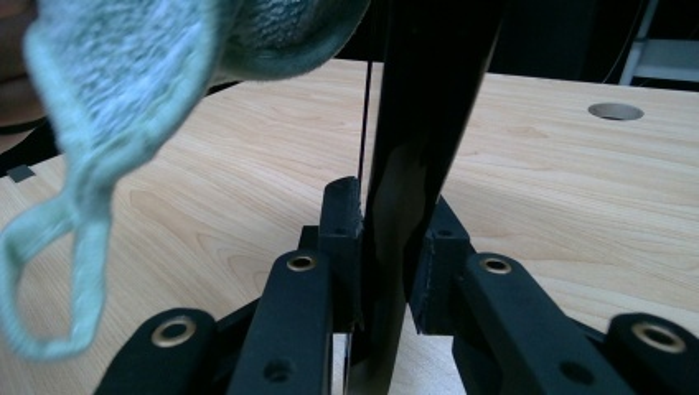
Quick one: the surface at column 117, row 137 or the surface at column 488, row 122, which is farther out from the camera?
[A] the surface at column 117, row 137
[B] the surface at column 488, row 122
[B] the surface at column 488, row 122
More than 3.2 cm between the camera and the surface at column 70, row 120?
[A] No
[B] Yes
[B] Yes
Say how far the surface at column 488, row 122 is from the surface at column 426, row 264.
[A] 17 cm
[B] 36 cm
[B] 36 cm
